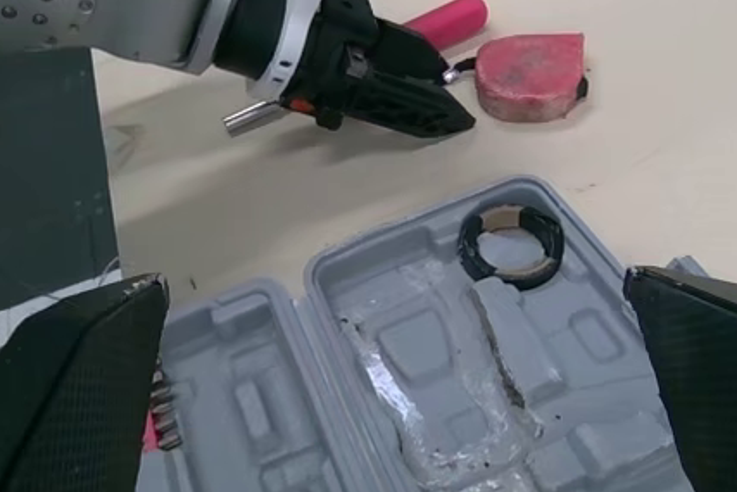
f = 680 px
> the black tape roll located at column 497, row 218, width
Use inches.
Roughly 1.7 inches.
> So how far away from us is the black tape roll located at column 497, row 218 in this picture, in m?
Roughly 0.309 meters.
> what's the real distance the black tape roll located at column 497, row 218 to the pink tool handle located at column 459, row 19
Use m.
Roughly 0.155 meters.
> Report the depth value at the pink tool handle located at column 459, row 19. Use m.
Roughly 0.407 meters.
